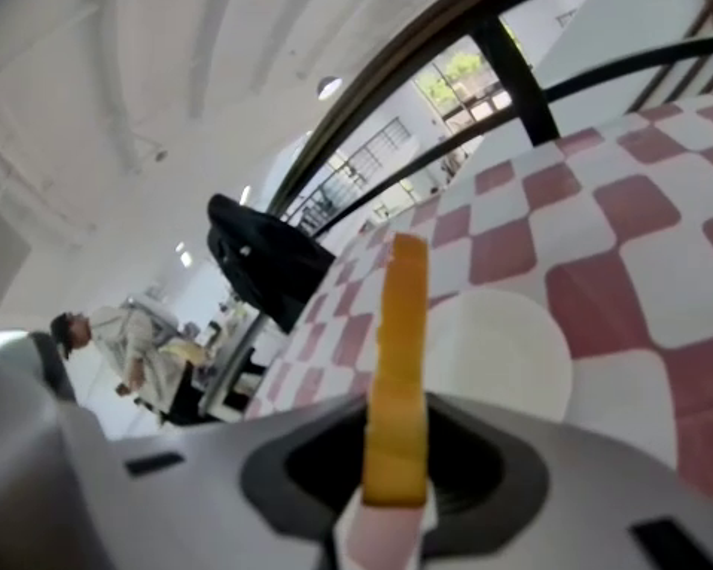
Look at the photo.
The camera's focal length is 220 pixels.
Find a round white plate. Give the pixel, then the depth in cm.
503,351, 13.9 cm
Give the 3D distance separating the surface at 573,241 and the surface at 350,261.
The Euclidean distance from the surface at 573,241 to the surface at 350,261 measures 44.1 cm.
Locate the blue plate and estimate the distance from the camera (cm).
I don't see any blue plate in this image.
